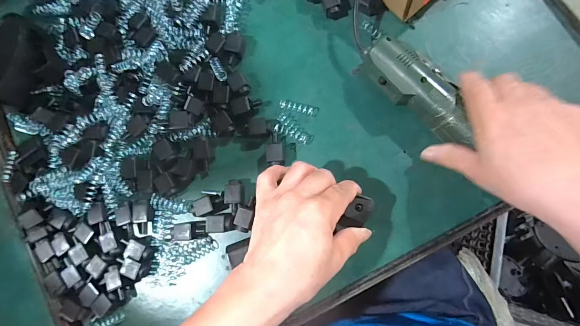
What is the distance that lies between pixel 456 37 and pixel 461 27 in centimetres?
1.3

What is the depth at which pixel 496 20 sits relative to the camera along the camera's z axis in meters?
0.34

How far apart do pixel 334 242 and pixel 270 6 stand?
0.29m

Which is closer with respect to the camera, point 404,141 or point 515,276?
point 404,141

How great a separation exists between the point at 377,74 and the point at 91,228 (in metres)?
0.35

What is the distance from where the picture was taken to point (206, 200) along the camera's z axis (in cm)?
33.8

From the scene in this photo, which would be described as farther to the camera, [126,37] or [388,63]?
[126,37]

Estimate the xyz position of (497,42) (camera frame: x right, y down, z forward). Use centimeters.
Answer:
(22.0, -12.7, 33.6)

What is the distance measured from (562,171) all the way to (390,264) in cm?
16.3

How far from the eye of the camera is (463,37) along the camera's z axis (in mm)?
343

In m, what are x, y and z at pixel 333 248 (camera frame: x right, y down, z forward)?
(0.035, 0.069, 0.255)

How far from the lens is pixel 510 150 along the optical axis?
239 mm

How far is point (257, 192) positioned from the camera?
0.30m

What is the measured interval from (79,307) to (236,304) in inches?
8.93

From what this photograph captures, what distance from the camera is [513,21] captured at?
1.096 feet

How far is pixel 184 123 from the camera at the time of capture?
0.34 meters

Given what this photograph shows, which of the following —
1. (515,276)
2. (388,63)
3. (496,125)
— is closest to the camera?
(496,125)

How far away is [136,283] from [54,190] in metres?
0.15

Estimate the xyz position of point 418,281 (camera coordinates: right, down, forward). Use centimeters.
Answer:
(17.2, 15.7, 42.3)

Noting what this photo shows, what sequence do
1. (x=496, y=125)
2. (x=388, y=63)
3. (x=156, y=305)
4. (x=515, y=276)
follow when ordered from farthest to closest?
(x=515, y=276)
(x=156, y=305)
(x=388, y=63)
(x=496, y=125)

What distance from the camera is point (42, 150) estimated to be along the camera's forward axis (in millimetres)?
377

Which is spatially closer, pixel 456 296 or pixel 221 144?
pixel 221 144

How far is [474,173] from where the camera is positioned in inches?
10.46
